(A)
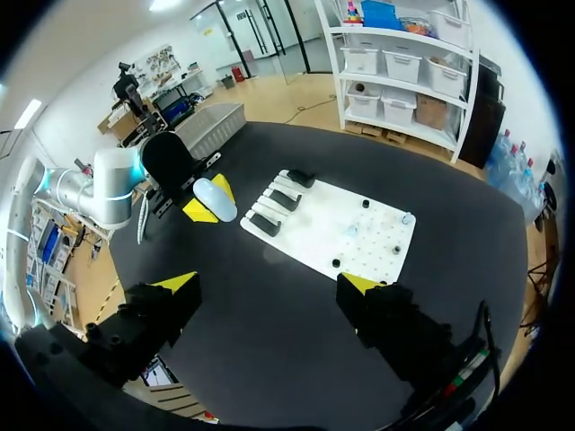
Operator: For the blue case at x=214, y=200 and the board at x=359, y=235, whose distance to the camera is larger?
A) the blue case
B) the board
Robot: B
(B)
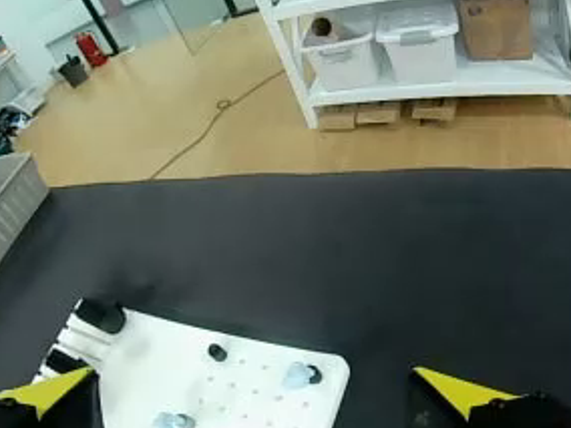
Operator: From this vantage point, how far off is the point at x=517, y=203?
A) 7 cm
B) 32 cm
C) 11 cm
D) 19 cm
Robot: B
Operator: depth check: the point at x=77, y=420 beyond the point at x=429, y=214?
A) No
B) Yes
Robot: A
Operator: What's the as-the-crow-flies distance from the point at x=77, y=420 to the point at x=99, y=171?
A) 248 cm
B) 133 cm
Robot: A
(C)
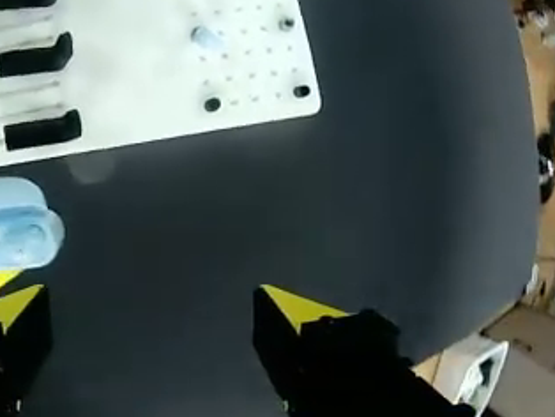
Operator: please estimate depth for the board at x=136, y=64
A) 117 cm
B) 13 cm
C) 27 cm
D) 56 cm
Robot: C
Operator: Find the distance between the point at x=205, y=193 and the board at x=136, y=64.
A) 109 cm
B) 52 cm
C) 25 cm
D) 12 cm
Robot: D
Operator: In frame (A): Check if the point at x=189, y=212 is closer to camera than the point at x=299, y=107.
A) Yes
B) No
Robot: A
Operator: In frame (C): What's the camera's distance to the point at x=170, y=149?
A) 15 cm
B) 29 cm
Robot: B
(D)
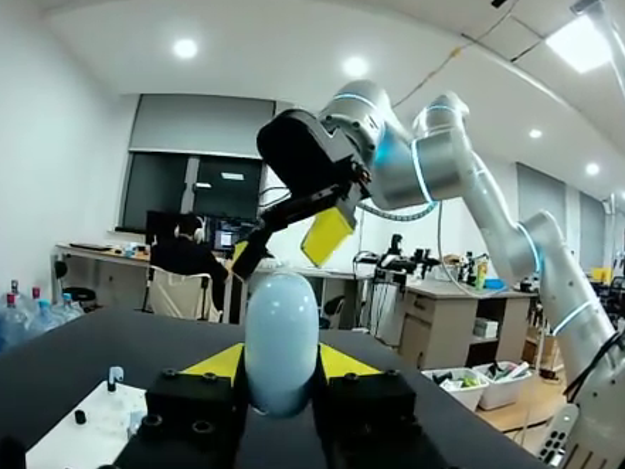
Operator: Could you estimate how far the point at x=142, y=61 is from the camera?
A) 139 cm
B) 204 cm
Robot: B
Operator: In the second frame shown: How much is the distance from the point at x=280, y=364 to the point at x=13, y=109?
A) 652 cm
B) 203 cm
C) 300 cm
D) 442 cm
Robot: D
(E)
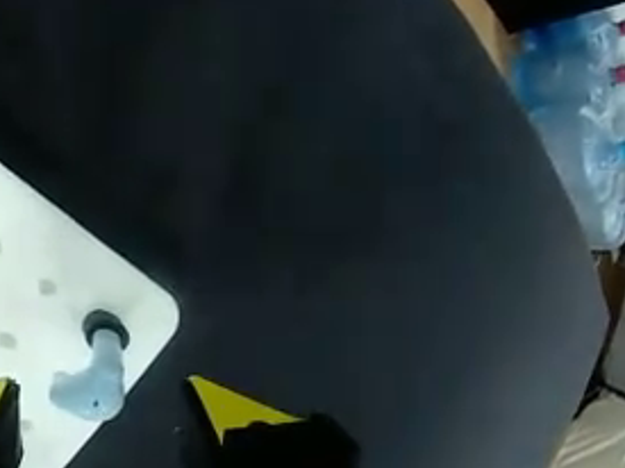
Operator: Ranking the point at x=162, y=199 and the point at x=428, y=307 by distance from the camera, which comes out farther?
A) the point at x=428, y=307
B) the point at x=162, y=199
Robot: A
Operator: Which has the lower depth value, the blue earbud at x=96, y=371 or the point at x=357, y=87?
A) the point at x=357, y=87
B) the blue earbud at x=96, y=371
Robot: B
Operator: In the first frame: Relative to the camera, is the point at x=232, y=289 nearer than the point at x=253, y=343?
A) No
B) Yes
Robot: A
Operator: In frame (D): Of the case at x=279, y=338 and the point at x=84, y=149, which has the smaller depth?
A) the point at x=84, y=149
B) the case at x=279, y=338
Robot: B
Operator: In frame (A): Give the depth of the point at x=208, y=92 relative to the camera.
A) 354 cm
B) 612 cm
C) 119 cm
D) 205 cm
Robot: A
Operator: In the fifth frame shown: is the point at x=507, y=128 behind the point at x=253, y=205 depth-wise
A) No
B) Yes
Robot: B
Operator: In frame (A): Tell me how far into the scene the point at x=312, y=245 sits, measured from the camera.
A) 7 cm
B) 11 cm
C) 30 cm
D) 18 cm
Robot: C
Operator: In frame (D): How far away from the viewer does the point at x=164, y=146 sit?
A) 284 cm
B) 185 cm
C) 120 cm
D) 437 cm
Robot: A
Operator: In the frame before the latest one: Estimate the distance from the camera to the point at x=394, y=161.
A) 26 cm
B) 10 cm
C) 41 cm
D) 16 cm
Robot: C
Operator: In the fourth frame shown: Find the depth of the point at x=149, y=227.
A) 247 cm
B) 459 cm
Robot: A
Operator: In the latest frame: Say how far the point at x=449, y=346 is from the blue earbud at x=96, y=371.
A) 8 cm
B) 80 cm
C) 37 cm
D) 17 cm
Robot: D
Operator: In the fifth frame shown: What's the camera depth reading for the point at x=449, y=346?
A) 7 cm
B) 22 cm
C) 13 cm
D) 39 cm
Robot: B
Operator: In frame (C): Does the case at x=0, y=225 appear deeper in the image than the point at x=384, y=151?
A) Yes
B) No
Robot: B
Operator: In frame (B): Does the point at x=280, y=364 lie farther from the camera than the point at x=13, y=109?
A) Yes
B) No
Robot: B
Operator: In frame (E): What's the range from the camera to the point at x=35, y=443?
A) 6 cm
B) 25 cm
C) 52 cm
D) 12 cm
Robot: D
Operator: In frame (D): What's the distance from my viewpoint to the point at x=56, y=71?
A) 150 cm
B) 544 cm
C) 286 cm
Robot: A
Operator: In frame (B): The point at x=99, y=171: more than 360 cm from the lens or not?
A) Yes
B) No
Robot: B
